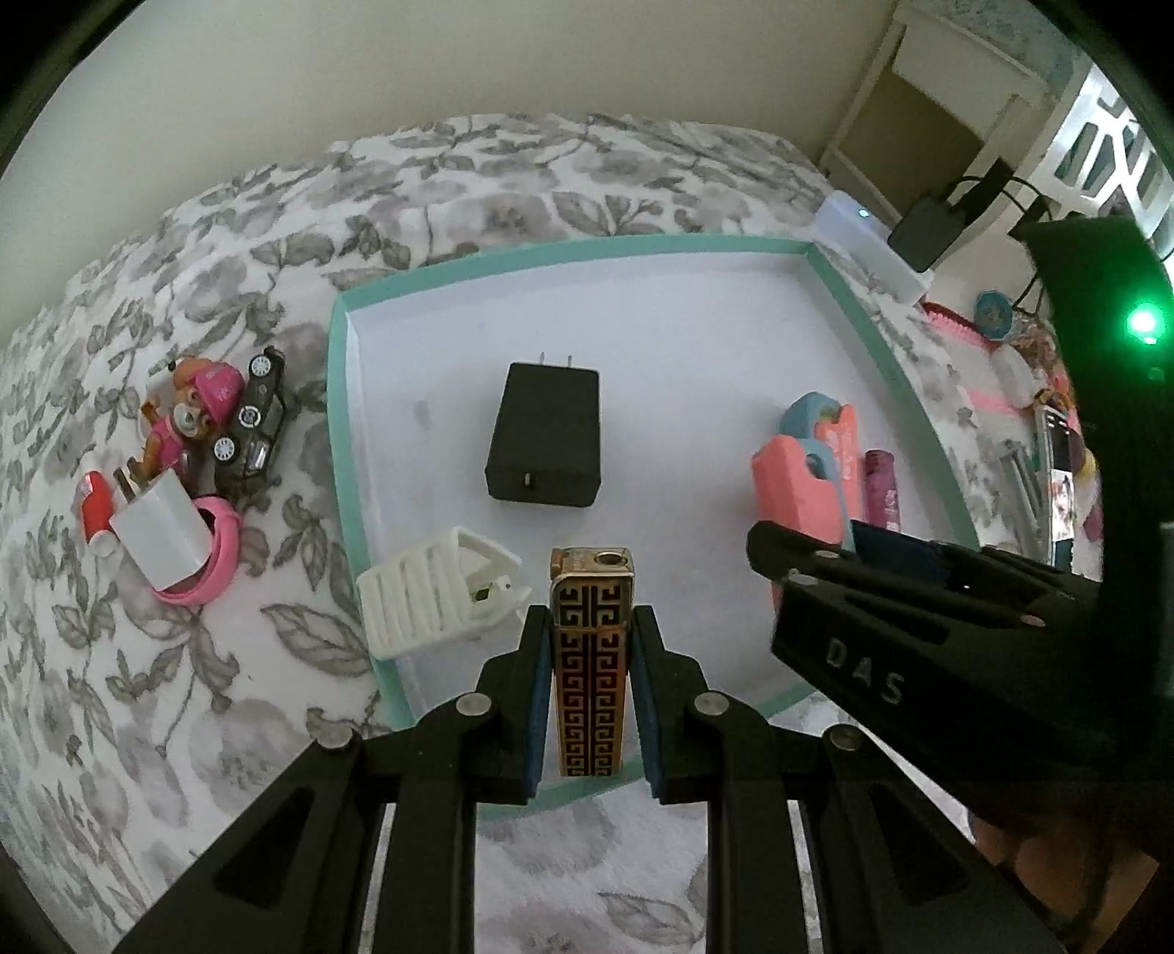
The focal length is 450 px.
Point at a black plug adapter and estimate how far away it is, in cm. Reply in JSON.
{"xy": [547, 440], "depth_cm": 16.3}
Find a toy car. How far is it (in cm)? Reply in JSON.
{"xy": [252, 428], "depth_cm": 15.5}
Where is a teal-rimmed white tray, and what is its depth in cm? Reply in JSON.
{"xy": [342, 410], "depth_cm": 16.4}
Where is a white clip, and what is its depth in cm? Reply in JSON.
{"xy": [434, 591], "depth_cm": 12.0}
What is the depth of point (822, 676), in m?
0.074
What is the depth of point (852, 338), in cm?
23.3
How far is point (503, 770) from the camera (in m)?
0.067
